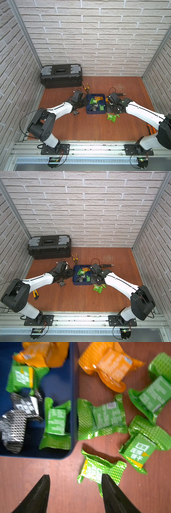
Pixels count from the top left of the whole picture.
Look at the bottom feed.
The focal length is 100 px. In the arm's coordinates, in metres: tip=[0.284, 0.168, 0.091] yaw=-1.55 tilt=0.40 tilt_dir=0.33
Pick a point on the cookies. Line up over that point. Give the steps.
Cookies: pixel (106, 417)
Going straight down, the gripper lands at: (83, 453)
Gap right in the image: about 0.037 m
Gap up in the image: about 0.059 m
Image right, in the arm's axes = (cos(yaw), sin(yaw)) = (cos(-1.55), sin(-1.55)) = (0.021, -1.000)
Image up, in the arm's axes = (-sin(yaw), cos(yaw)) = (1.000, 0.021)
Move = gap right * image right + gap up * image up = 0.037 * (0.021, -1.000) + 0.059 * (1.000, 0.021) = (0.060, -0.036) m
Goal = tip + move = (0.284, 0.168) + (0.060, -0.036) = (0.344, 0.132) m
Distance to move = sqrt(0.060^2 + (-0.036)^2) = 0.070 m
Lined up before moving (within 0.02 m)? 0.070 >= 0.02, so no
